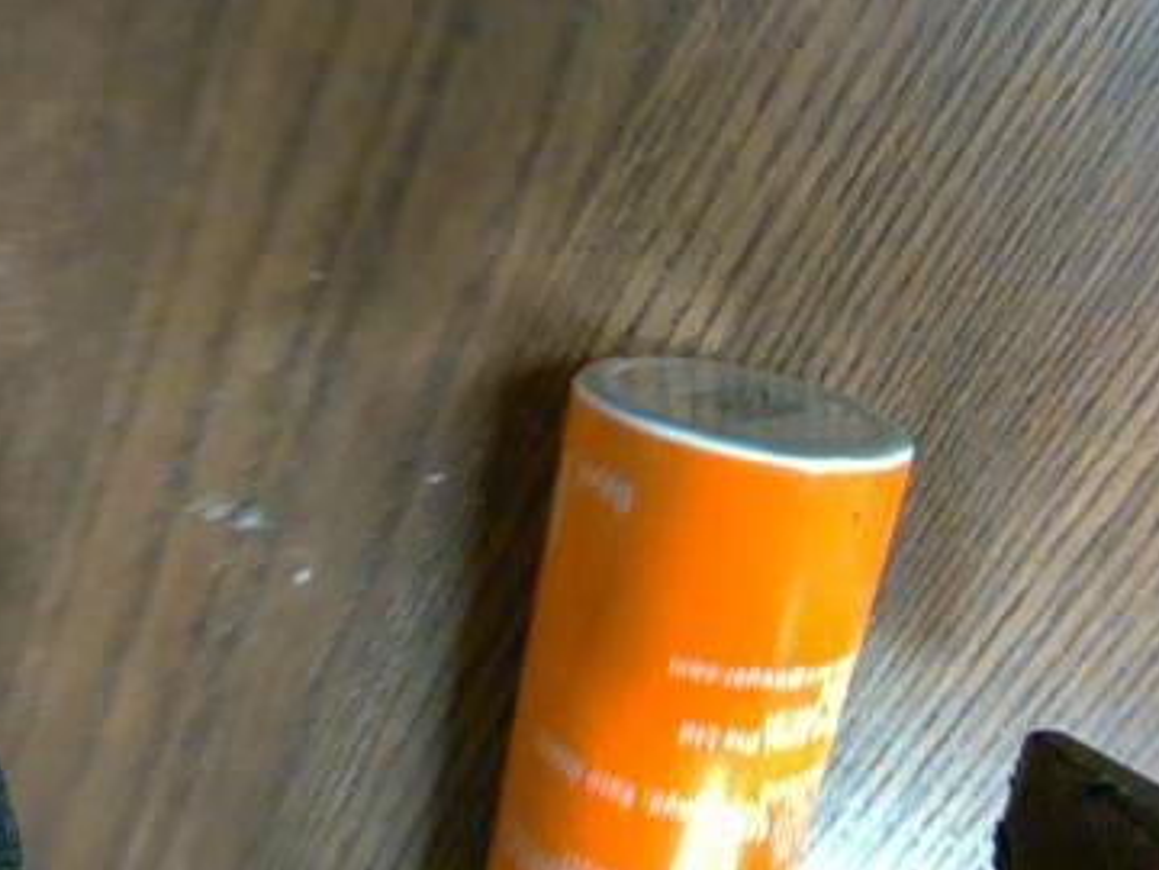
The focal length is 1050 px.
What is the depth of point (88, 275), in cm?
9.9
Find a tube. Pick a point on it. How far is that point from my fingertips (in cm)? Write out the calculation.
Where the fingertips would meet: pixel (509, 794), depth ≈ 9.5 cm
Tube: pixel (706, 694), depth ≈ 7.9 cm
Forward = object depth - fingertip depth = 7.9 - 9.5 = -1.6 cm
Right of the fingertips ≈ 1.5 cm
Down from the fingertips ≈ -1.3 cm
Straight-line distance = √(forward² + right² + down²) = √((-1.6)² + 1.5² + (-1.3)²) = 2.5 cm
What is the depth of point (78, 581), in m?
0.11
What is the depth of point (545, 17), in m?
0.09
